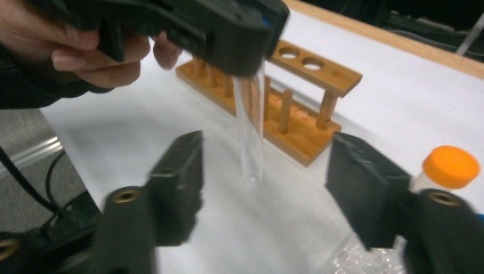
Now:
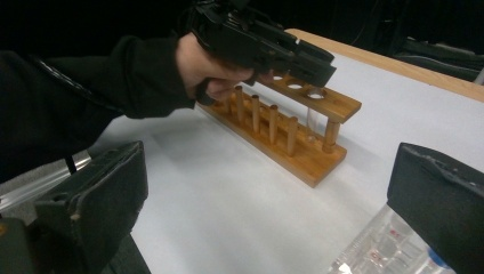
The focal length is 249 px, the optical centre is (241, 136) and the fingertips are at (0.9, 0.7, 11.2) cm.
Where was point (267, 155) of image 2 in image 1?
[258, 133]
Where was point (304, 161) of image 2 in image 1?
[297, 139]
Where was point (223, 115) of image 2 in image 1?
[208, 90]
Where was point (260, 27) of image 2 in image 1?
out of view
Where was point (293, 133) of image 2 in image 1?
[287, 108]
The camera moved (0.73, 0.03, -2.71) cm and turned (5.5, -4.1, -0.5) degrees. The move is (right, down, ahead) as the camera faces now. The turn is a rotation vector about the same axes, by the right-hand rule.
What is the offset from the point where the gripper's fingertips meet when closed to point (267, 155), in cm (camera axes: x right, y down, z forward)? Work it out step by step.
Match in image 1: (258, 133)
Lens distortion: small
Corrected for the turn = (258, 133) rotated by (-5.5, 4.1, 0.5) degrees = (276, 157)
Parallax in x = 276 - 267 = 9 px, too small to triangulate
Depth by eye ≈ 32.6 cm
Right of the camera = (x - centre x) × depth / focal length = (267 - 241) × 32.6 / 249 = 3.4 cm
Down from the camera = (y - centre y) × depth / focal length = (155 - 136) × 32.6 / 249 = 2.5 cm
From the fingertips = (right, down, depth) - fingertips = (3.4, 2.5, 32.6) - (0.9, 0.7, 11.2) = (2.5, 1.8, 21.4) cm
If I closed now, would that point be between the fingertips? no
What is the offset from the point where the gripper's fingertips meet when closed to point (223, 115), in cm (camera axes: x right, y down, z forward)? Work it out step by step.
Match in image 1: (208, 90)
Lens distortion: small
Corrected for the turn = (208, 90) rotated by (-5.5, 4.1, 0.5) degrees = (227, 114)
Parallax in x = 227 - 223 = 4 px, too small to triangulate
Depth by eye ≈ 37.2 cm
Right of the camera = (x - centre x) × depth / focal length = (223 - 241) × 37.2 / 249 = -2.7 cm
Down from the camera = (y - centre y) × depth / focal length = (115 - 136) × 37.2 / 249 = -3.1 cm
From the fingertips = (right, down, depth) - fingertips = (-2.7, -3.1, 37.2) - (0.9, 0.7, 11.2) = (-3.6, -3.8, 26.0) cm
If I closed now, would that point be between the fingertips? no
